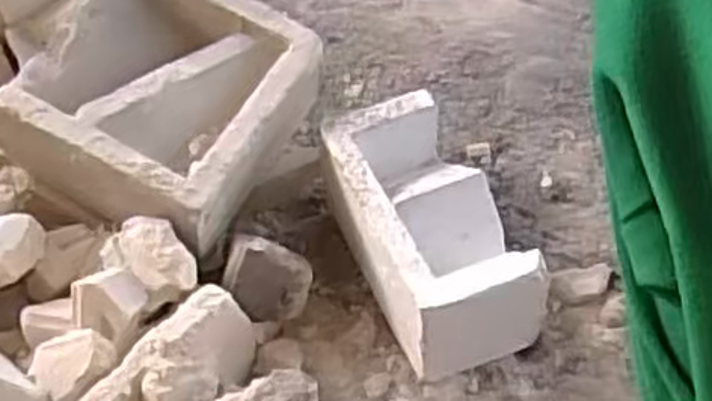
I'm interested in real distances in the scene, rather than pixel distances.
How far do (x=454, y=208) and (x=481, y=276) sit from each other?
0.076 m

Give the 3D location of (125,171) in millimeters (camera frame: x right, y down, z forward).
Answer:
(-171, -22, 742)

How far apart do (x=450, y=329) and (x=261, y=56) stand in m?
0.277

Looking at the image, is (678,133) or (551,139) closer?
(678,133)

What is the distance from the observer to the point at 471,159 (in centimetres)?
90.6

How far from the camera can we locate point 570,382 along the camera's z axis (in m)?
0.758

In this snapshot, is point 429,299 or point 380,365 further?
point 380,365

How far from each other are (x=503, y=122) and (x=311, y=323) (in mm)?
266

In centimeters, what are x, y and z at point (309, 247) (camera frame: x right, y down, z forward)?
(-4.0, 4.1, 85.9)

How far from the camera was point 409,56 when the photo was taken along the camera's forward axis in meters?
0.985

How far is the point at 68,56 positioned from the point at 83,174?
99 millimetres

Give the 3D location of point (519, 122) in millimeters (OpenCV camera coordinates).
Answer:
(147, -70, 920)

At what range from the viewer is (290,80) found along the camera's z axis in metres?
0.799

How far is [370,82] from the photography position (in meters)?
0.979

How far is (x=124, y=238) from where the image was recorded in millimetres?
760

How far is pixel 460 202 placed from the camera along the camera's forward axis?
2.497 feet

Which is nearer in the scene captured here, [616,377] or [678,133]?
[678,133]

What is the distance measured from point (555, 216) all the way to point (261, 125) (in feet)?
0.870

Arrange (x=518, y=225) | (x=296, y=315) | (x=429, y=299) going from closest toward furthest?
(x=429, y=299), (x=296, y=315), (x=518, y=225)

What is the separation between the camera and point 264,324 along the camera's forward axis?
76.8 cm

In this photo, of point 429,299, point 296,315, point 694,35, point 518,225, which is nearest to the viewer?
point 694,35

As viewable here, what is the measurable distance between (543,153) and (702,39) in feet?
1.762

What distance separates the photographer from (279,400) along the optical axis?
64.0cm
